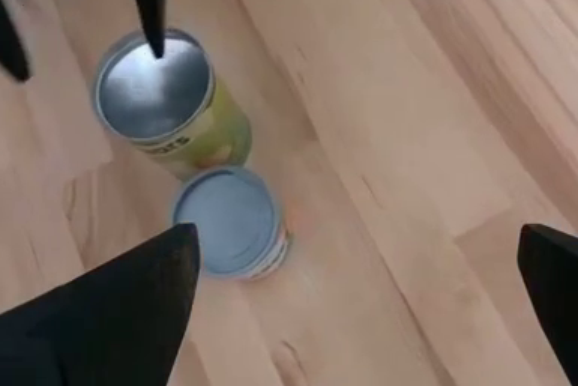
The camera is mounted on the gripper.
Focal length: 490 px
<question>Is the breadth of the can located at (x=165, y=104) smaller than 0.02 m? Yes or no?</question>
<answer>No.</answer>
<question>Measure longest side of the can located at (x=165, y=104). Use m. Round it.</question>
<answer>0.08 m.</answer>
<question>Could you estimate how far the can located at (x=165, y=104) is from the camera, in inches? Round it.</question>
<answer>10 in.</answer>
